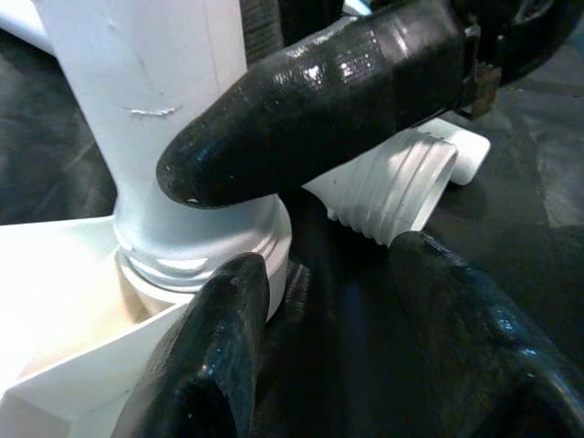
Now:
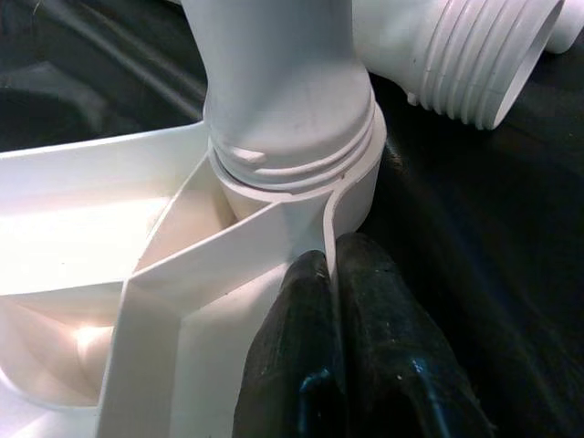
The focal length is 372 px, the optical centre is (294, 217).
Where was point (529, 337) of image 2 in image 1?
out of view
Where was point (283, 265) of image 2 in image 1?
hidden
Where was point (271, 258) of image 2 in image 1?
hidden
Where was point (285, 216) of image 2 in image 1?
hidden
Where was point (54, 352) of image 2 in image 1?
out of view
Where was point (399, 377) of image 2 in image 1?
on the gripper
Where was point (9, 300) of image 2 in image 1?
out of view
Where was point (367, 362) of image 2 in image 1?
on the gripper
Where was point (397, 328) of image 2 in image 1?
on the gripper
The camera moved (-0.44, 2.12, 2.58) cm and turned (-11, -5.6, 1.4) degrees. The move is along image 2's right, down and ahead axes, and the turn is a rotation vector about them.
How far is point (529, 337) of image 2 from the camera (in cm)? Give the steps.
Match in image 1: out of view, so can't triangulate
Depth ≈ 10.8 cm
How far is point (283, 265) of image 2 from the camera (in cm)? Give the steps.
Match in image 1: hidden, so can't triangulate
Depth ≈ 12.5 cm
